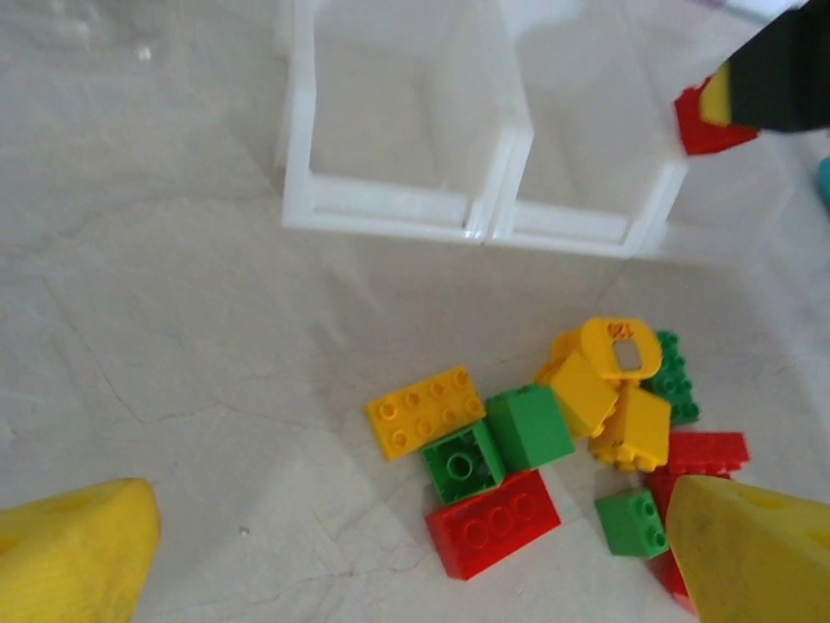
Suppose someone exchanges the positions of the yellow two-by-four brick at column 438, row 405 and the small green brick at column 632, row 526; where would the yellow two-by-four brick at column 438, row 405 sit relative to the small green brick at column 632, row 526 in the photo, right or left?

right

Taking horizontal pixel position as a number rising toward the right, does the yellow two-by-four brick at column 438, row 405 score lower than the small green brick at column 632, row 526?

yes

Which of the yellow two-by-four brick at column 438, row 405 or the small green brick at column 632, row 526 has the larger y coordinate if y increases downward in the image?

the small green brick

